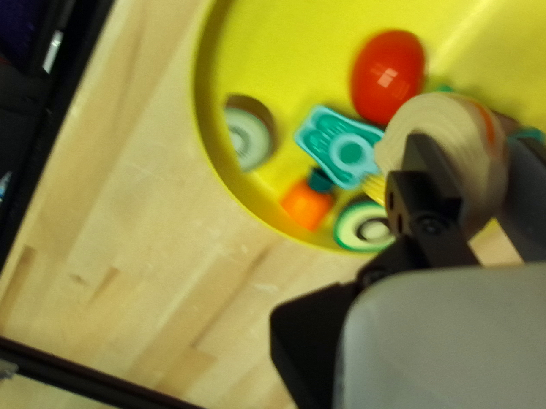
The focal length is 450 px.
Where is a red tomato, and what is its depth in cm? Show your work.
Location: (388, 69)
Opposite edges: (354, 105), (419, 43)
Span in the image = sqrt((419 - 354)**2 + (105 - 43)**2) = 90 px
True span ~ 5.2 cm
Depth = focal length * true span / span in the image = 450 * 5.2 / 90 = 26.0 cm
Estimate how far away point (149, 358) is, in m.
0.464
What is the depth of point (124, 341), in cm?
44.9
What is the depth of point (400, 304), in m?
0.072
